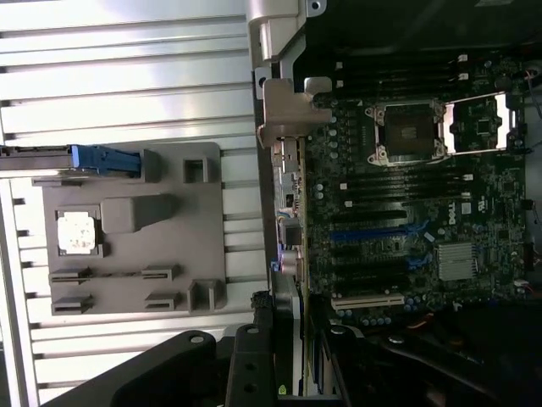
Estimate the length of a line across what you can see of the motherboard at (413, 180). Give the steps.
True span ~ 29.9 cm
Opposite edges: (413, 59), (415, 312)
Apparent span = sqrt((415 - 413)**2 + (312 - 59)**2) = 253 px
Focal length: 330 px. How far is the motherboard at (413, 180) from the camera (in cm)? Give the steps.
Distance = focal length * true span / apparent span = 330 * 29.9 / 253 = 39.0 cm
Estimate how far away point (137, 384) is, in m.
0.078
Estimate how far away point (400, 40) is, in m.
0.354
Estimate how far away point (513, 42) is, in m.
0.373
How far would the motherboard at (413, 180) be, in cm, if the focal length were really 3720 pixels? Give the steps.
Distance = focal length * true span / apparent span = 3720 * 29.9 / 253 = 439.6 cm
